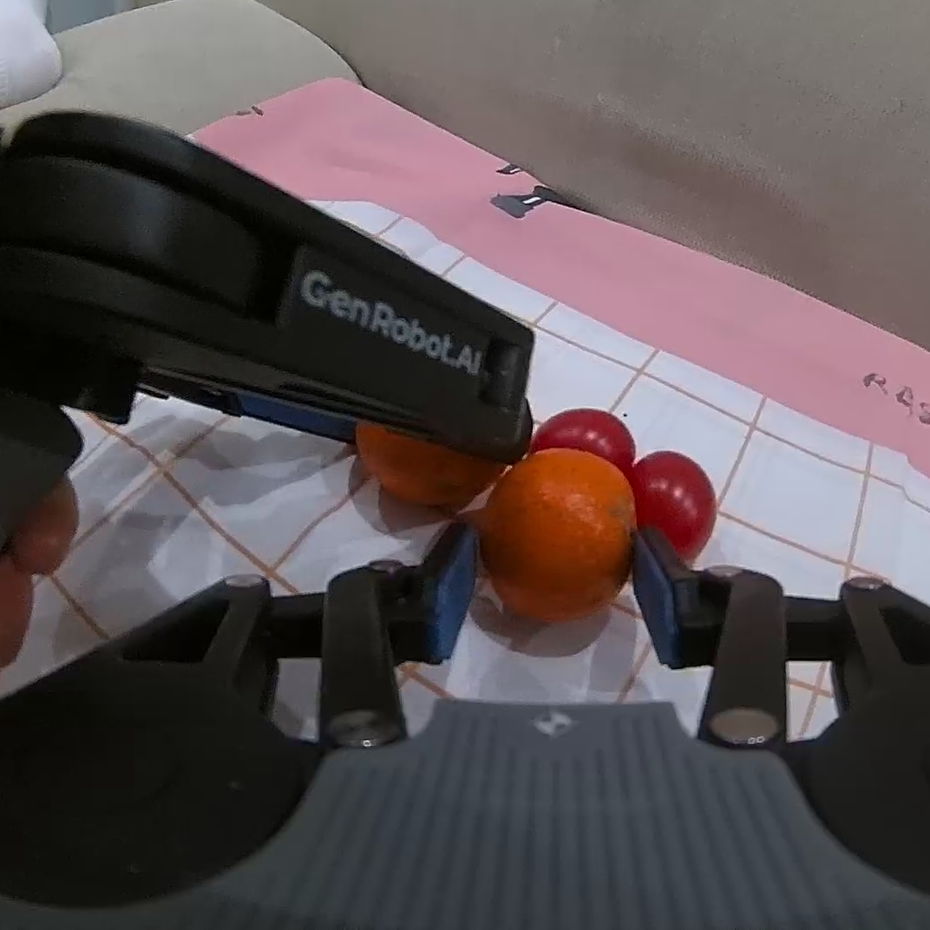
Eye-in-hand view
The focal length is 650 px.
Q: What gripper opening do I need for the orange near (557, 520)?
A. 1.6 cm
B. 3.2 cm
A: B.
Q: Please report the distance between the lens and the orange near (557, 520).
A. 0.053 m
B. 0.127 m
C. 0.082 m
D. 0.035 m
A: B.
